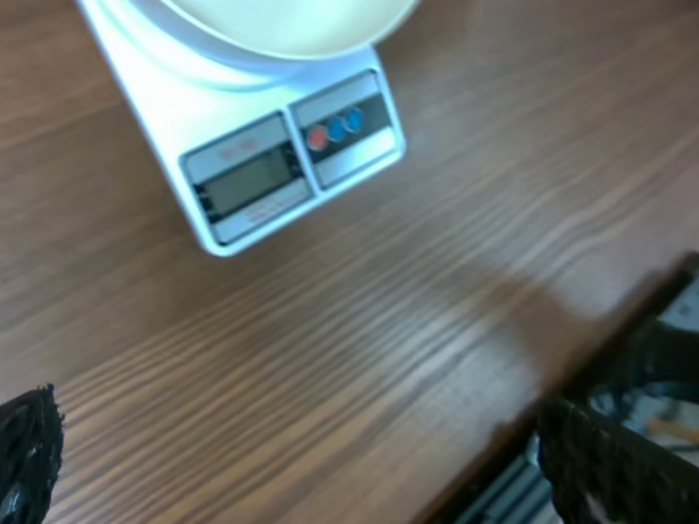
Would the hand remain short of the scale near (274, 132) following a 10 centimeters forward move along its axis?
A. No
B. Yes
B.
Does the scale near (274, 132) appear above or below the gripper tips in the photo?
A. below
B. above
B.
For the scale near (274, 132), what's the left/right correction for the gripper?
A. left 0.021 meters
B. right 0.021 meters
A.
